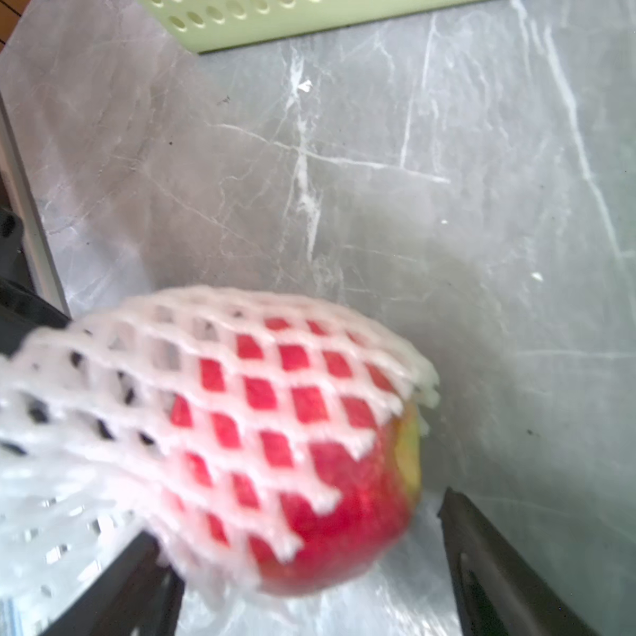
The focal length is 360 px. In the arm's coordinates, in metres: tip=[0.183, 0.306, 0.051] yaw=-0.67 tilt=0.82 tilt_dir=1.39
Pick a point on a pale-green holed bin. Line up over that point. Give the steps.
Pale-green holed bin: at (212, 25)
Spot straight below the gripper: (371, 486)
Error right in the picture: about -0.074 m
Error up in the picture: about 0.209 m
Picture right, in the arm's axes = (cos(yaw), sin(yaw)) = (cos(-0.67), sin(-0.67)) = (0.784, -0.621)
Picture up, in the arm's axes = (-sin(yaw), cos(yaw)) = (0.621, 0.784)
Move = error right * picture right + error up * picture up = -0.074 * (0.784, -0.621) + 0.209 * (0.621, 0.784) = (0.072, 0.210) m
Goal = tip + move = (0.183, 0.306) + (0.072, 0.210) = (0.255, 0.516) m
Length of the move = sqrt(0.072^2 + 0.210^2) = 0.222 m
Lined up already (within 0.02 m)? 0.222 >= 0.02, so no
